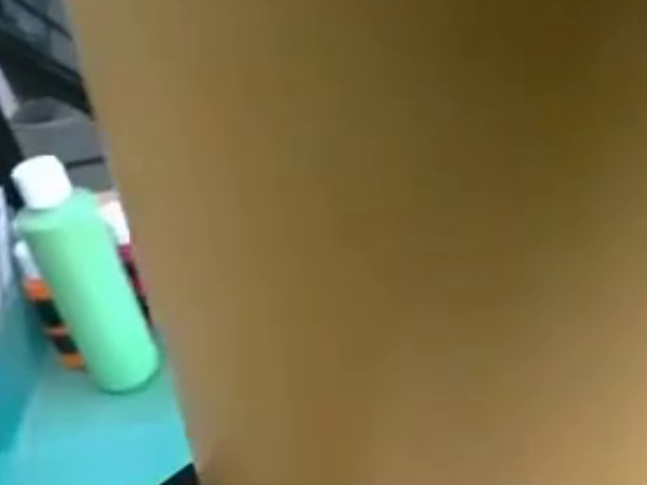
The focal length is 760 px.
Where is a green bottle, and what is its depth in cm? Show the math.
Location: (62, 227)
Edges: (29, 158), (140, 384)
Apparent span = √((140 − 29)² + (384 − 158)²) = 252 px
Physical span ≈ 16.6 cm
Distance = focal length × physical span ÷ apparent span = 760 × 16.6 ÷ 252 = 50.1 cm
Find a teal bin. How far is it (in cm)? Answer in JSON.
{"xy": [57, 450], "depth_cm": 40.9}
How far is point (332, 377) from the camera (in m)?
0.05
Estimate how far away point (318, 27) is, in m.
0.04
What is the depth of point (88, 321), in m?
0.49
